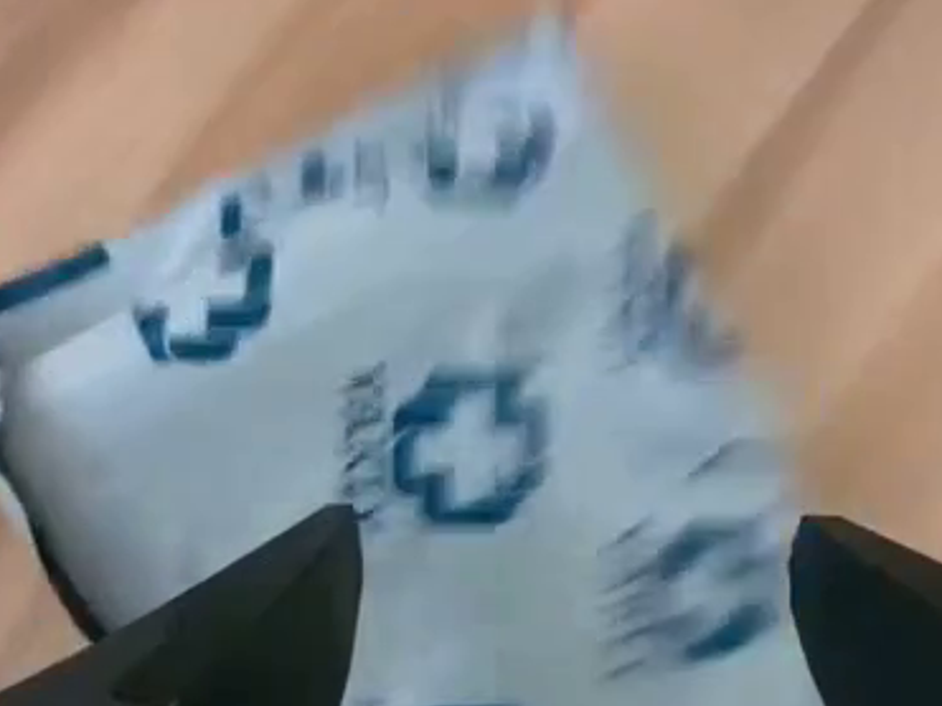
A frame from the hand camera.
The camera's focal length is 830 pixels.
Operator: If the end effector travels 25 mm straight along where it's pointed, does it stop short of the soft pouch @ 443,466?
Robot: yes
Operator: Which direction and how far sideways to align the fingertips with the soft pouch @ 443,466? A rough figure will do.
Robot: The left/right displacement of the soft pouch @ 443,466 relative to the tool tip is 0.02 m left.
